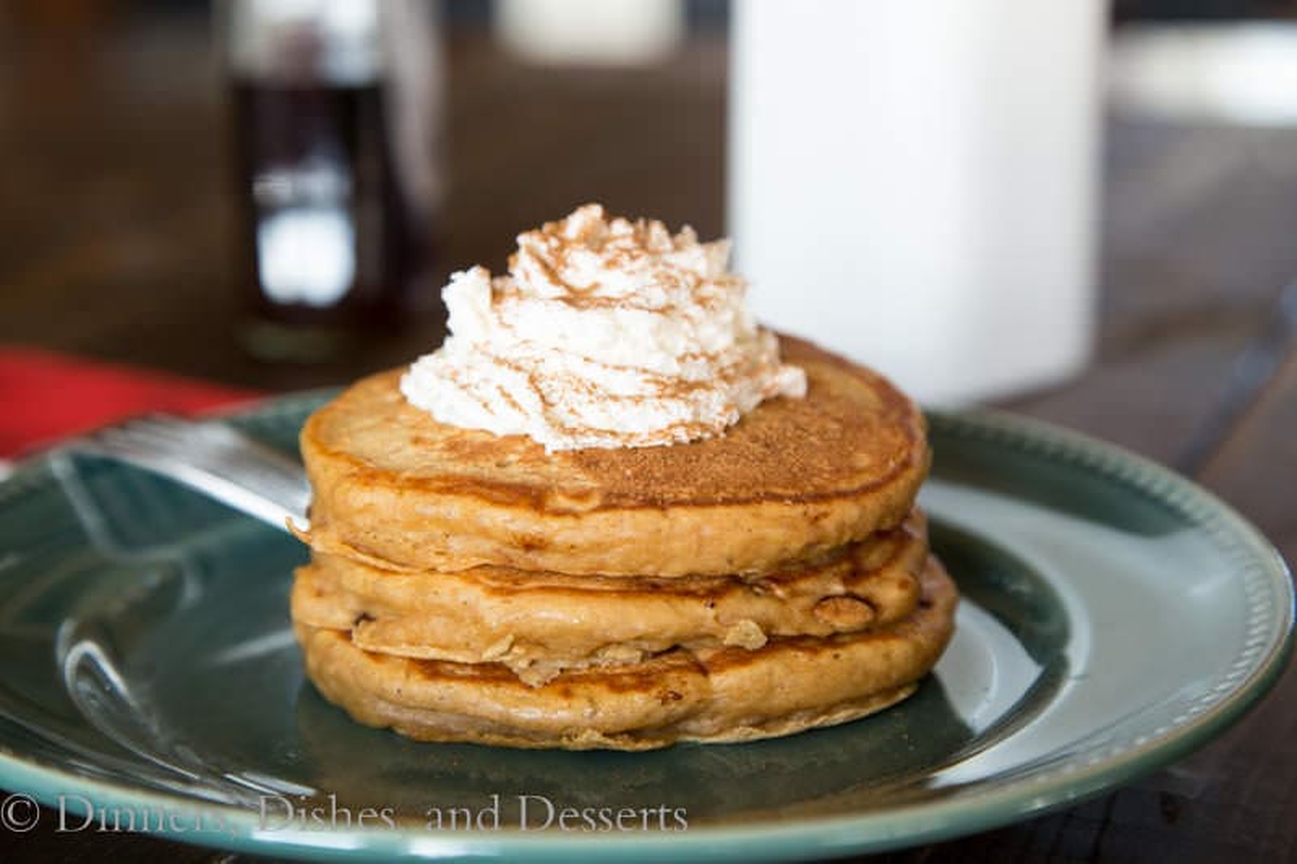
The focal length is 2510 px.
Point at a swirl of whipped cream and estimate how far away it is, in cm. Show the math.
Location: (602, 341)
Edges: (410, 367), (770, 334)
Span in the image = √((770 − 410)² + (367 − 334)²) = 362 px
True span ≈ 6.3 cm
Distance = focal length × true span / span in the image = 2510 × 6.3 / 362 = 43.7 cm
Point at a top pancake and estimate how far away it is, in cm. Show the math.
Location: (623, 488)
Edges: (312, 503), (924, 469)
Span in the image = √((924 − 312)² + (503 − 469)²) = 613 px
True span ≈ 10.0 cm
Distance = focal length × true span / span in the image = 2510 × 10.0 / 613 = 40.9 cm
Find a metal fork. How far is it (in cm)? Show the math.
Location: (209, 464)
Edges: (70, 441), (310, 496)
Span in the image = √((310 − 70)² + (496 − 441)²) = 246 px
True span ≈ 4.8 cm
Distance = focal length × true span / span in the image = 2510 × 4.8 / 246 = 49.0 cm
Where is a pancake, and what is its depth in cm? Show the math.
Location: (641, 689)
Edges: (329, 699), (928, 670)
Span in the image = √((928 − 329)² + (699 − 670)²) = 600 px
True span ≈ 9.7 cm
Distance = focal length × true span / span in the image = 2510 × 9.7 / 600 = 40.6 cm
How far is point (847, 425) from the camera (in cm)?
43.6
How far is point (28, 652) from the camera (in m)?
0.429
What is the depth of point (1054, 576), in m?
0.467
